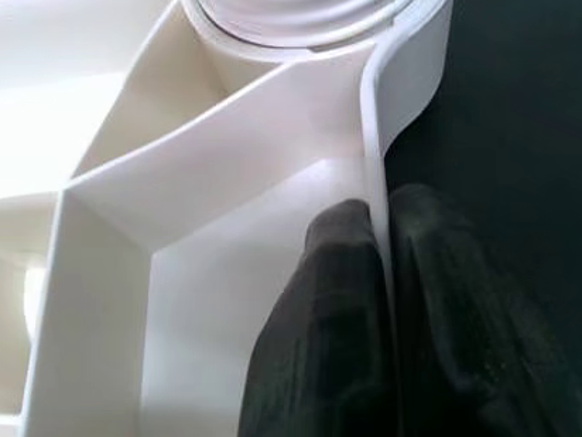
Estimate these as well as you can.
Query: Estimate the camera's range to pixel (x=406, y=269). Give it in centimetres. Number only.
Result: 7.5
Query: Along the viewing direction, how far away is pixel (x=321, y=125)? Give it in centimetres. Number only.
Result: 12.0
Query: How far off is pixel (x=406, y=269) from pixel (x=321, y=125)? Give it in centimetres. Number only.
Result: 5.3
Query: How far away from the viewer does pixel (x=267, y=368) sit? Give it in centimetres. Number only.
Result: 6.5
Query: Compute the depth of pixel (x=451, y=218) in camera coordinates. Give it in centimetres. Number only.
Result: 7.7
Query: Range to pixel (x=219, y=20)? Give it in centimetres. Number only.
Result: 10.7
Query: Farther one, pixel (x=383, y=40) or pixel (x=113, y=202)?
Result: pixel (x=113, y=202)
